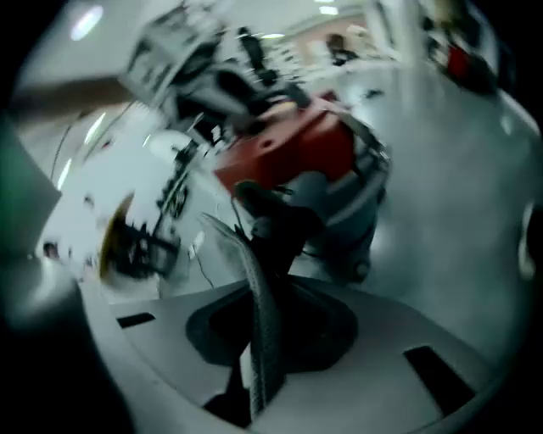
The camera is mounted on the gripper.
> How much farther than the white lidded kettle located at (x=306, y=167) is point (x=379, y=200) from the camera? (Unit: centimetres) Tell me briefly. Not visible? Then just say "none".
none
> What's the z-distance of point (x=293, y=204) from the camera? (Unit: centimetres) Tell me briefly.
It's 12.3cm away.
> Which is more close to camera, point (x=181, y=258) or point (x=306, y=125)? Tell me briefly.
Point (x=306, y=125), I think.
> Locate the vacuum cleaner and estimate the distance from the camera (centimetres). Not visible? Then just say "none".
(x=298, y=143), 11.3cm
